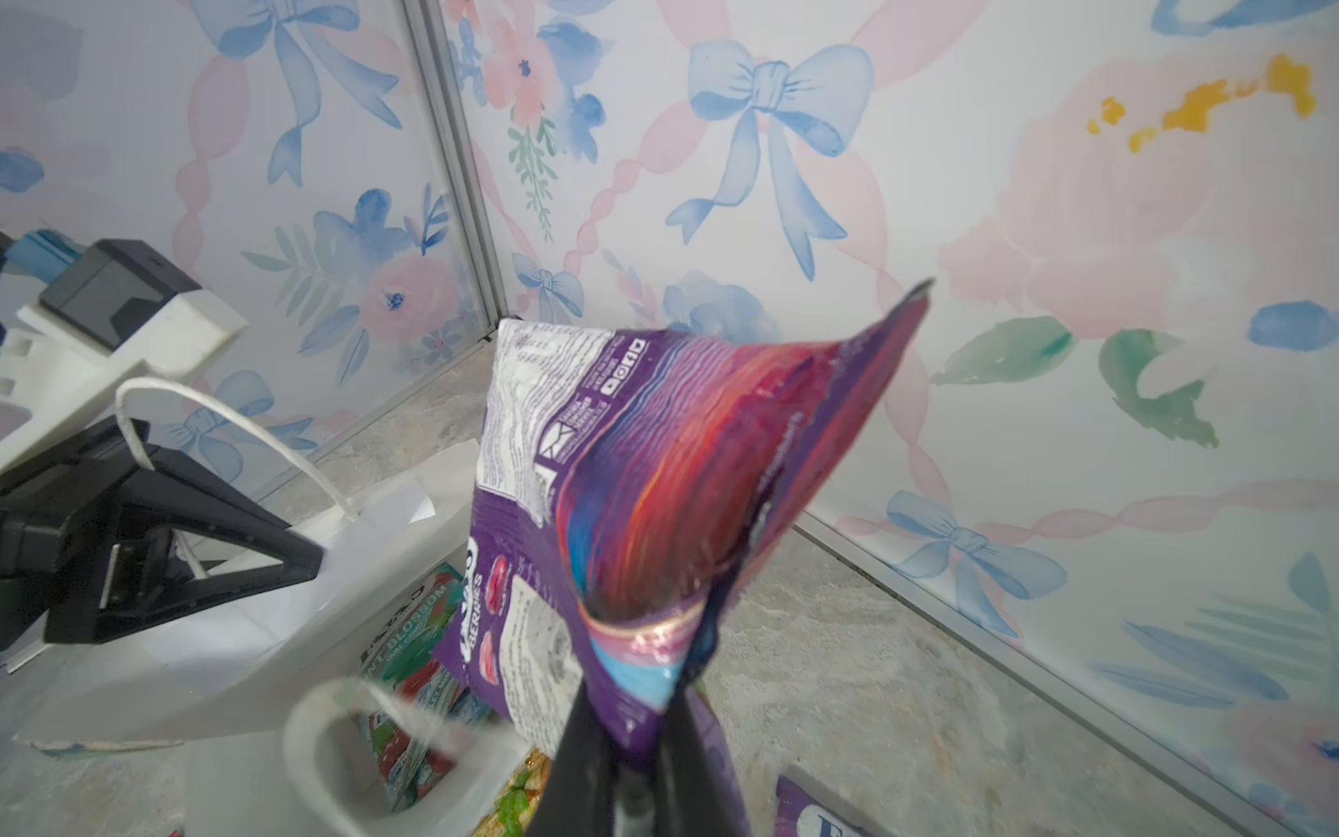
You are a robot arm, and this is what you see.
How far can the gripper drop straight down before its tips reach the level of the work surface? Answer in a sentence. I'd estimate 37.9 cm.
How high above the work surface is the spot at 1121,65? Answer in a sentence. It's 41.0 cm up.
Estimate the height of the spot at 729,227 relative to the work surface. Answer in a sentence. Its height is 26.0 cm.
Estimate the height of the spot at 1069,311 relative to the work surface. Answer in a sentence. Its height is 29.4 cm.
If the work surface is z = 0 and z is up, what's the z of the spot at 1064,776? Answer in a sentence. Its height is 0.0 cm.
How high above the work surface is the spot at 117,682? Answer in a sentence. Its height is 25.9 cm.
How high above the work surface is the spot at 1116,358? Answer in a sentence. It's 27.7 cm up.
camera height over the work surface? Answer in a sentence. It's 48.3 cm up.
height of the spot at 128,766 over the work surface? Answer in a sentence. It's 0.0 cm up.
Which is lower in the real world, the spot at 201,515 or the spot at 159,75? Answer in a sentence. The spot at 201,515 is lower.
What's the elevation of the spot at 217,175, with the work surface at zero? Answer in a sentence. It's 28.0 cm up.
